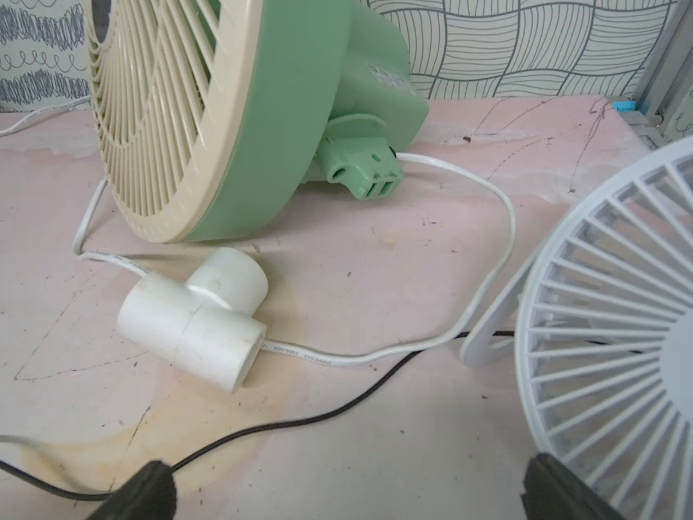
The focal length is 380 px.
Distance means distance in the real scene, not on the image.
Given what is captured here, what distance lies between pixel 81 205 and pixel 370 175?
232 millimetres

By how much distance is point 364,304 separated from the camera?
0.734ft

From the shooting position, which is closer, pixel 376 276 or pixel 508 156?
pixel 376 276

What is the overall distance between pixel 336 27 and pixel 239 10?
0.039 meters

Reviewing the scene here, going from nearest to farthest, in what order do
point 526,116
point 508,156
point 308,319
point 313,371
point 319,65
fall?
point 319,65 → point 313,371 → point 308,319 → point 508,156 → point 526,116

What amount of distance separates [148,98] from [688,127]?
46.1cm

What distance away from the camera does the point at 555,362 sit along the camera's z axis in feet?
0.488

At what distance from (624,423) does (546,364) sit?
2.8cm

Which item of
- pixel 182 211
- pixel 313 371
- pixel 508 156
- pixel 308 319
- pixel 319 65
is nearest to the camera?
pixel 319 65

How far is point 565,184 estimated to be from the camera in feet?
0.958

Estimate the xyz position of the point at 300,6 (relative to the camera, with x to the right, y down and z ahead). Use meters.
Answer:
(-0.016, -0.083, 0.133)

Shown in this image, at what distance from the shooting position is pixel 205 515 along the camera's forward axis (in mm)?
157

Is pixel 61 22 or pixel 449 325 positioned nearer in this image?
pixel 449 325

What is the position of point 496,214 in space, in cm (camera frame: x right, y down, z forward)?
(10.7, -3.0, 27.1)

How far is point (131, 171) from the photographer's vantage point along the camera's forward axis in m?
0.204

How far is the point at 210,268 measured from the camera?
0.190m

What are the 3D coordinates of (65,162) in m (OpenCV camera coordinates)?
(-0.245, -0.078, 0.328)

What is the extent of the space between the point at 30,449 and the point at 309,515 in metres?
0.135

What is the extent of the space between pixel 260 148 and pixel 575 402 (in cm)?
15.0

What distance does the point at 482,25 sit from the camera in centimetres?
34.9

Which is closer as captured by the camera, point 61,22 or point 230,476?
point 230,476

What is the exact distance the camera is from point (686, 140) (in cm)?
11.2

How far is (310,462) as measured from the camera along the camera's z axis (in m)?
0.170
